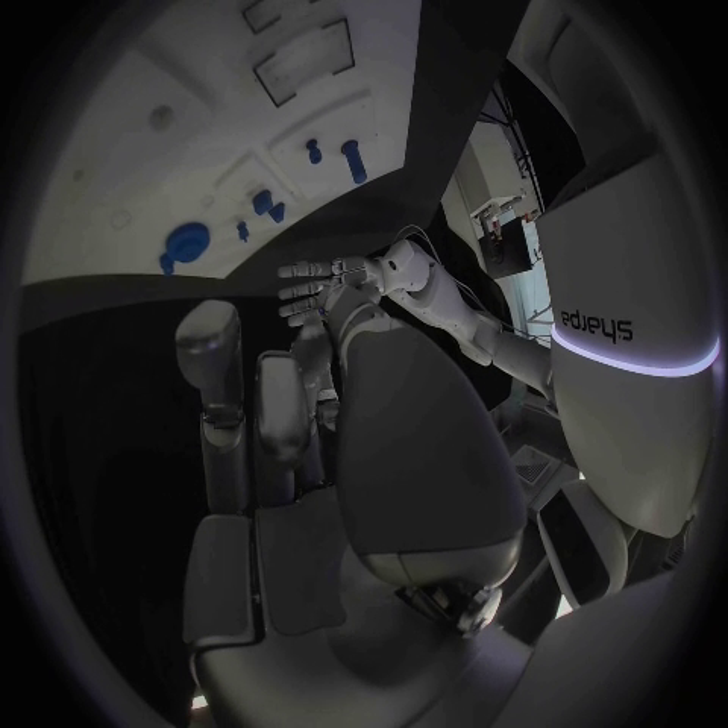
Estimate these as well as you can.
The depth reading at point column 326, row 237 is 44.5 centimeters.
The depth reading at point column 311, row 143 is 16.6 centimeters.
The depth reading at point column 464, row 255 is 136.9 centimeters.
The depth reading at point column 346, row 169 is 23.8 centimeters.
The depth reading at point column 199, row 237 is 19.4 centimeters.
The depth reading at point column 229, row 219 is 21.8 centimeters.
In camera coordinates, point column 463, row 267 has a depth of 135.7 centimeters.
